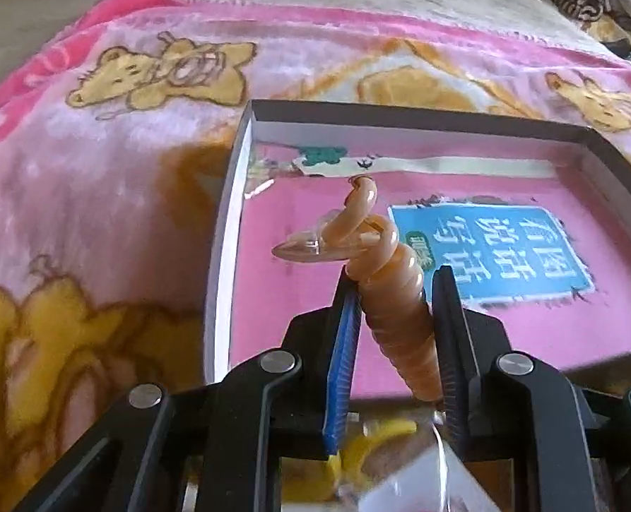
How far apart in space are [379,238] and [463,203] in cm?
19.9

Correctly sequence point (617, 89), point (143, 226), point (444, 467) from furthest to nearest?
point (617, 89)
point (143, 226)
point (444, 467)

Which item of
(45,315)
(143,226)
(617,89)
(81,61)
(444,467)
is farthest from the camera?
(617,89)

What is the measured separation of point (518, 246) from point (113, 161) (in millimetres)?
291

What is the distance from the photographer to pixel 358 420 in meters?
0.147

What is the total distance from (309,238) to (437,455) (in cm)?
9.0

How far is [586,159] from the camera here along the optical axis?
1.079ft

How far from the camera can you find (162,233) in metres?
0.251

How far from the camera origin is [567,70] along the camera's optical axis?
51.5cm

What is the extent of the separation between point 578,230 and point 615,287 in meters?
0.057

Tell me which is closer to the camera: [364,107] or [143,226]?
[143,226]

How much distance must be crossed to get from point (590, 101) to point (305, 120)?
1.329ft

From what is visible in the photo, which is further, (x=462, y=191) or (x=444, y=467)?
(x=462, y=191)

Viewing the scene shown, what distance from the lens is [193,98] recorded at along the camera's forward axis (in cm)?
37.4

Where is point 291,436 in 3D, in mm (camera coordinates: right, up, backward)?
(-5, -31, -71)

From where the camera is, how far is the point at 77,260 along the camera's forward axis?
23.2cm

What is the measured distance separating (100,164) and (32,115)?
0.132 metres

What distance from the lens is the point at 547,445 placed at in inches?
2.13

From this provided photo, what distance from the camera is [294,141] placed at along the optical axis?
322mm

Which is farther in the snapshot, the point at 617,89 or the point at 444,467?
the point at 617,89

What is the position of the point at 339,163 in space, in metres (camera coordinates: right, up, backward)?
(0.017, 0.067, -0.313)

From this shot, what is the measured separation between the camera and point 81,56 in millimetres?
436

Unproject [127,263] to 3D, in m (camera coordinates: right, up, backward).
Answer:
(-0.107, -0.008, -0.233)
